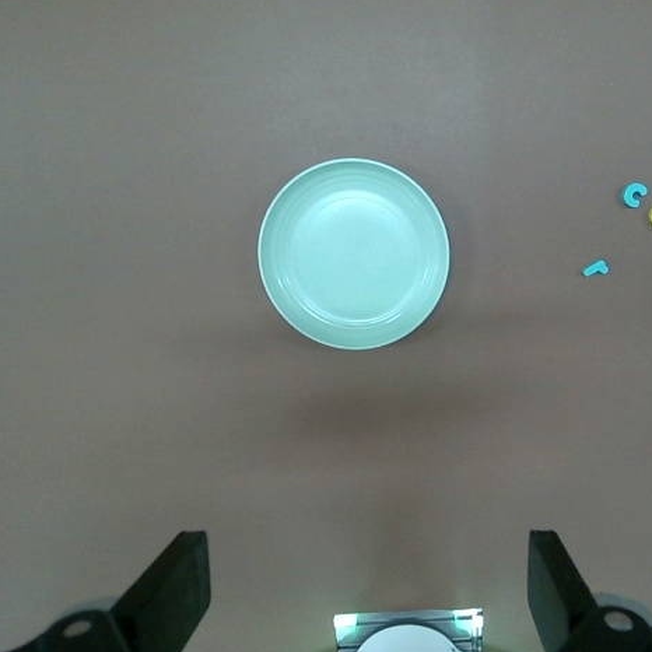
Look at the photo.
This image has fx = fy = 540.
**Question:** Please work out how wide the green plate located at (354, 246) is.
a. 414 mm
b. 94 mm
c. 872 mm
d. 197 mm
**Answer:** d

